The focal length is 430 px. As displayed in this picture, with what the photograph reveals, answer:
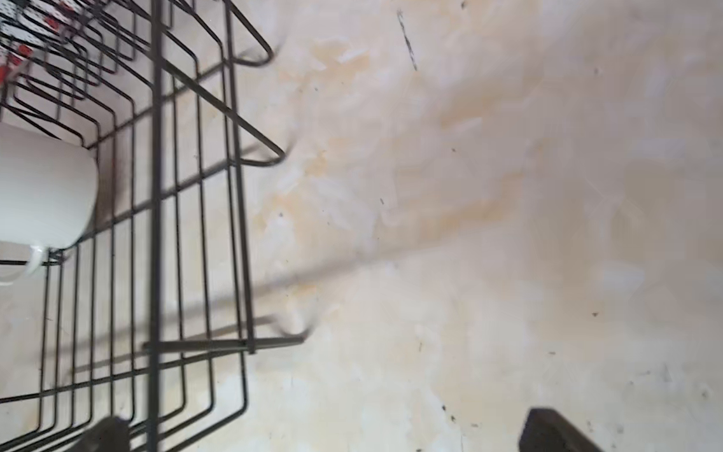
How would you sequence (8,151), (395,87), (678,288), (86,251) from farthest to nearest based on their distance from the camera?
(86,251)
(8,151)
(395,87)
(678,288)

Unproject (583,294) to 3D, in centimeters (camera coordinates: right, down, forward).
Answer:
(9.1, 2.6, 18.8)

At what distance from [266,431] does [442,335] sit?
0.392 feet

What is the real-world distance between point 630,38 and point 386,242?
0.140 metres

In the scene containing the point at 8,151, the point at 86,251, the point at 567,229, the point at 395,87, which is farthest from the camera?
the point at 86,251

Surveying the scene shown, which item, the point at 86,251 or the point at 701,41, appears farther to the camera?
the point at 86,251

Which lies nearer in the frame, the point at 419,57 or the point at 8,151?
the point at 419,57

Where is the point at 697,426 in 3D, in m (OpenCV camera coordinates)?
(0.118, 0.066, 0.165)

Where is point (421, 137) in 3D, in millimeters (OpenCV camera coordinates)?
(32, -46, 235)

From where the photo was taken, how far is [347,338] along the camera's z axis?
0.236 meters

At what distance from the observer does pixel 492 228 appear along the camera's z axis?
0.687ft

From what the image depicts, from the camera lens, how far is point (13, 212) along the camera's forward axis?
292 mm

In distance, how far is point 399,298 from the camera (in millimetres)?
226

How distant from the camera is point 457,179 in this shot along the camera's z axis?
0.221 metres

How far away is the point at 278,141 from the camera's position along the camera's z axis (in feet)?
0.934

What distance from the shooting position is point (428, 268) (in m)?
0.221

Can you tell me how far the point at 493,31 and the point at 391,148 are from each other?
7.7 cm

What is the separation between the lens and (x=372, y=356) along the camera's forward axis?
22.8 centimetres

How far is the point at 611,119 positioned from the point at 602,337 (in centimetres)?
8.7

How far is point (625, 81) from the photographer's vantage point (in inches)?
7.59

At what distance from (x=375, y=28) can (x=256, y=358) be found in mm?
205

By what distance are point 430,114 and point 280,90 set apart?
115 mm

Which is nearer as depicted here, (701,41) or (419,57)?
(701,41)
